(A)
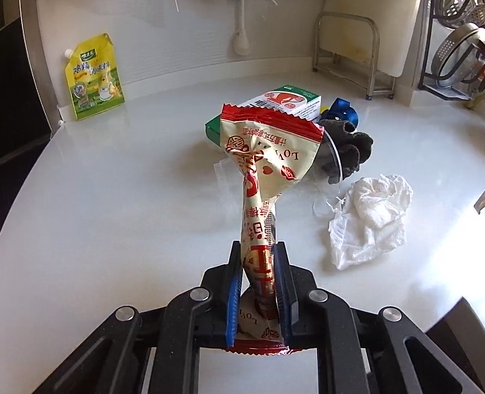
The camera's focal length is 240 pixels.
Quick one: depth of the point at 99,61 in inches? 16.0 inches
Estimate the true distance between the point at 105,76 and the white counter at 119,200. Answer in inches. 14.4 inches
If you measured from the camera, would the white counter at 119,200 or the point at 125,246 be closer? the point at 125,246
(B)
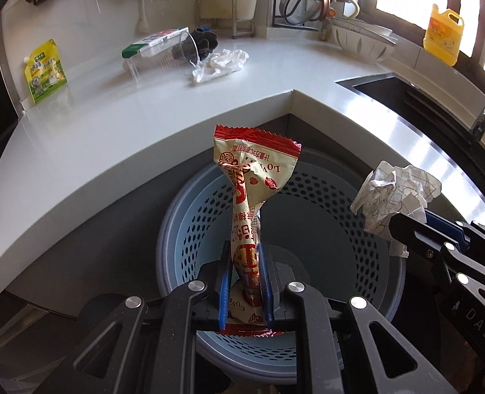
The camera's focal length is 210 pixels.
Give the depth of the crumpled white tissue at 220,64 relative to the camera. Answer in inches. 9.8 inches
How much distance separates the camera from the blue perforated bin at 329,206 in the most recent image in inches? 11.4 inches
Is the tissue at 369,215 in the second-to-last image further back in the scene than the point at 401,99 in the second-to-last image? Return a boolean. false
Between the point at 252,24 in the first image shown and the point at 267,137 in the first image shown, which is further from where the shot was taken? the point at 252,24 in the first image shown
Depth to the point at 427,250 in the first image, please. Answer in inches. 6.6 inches
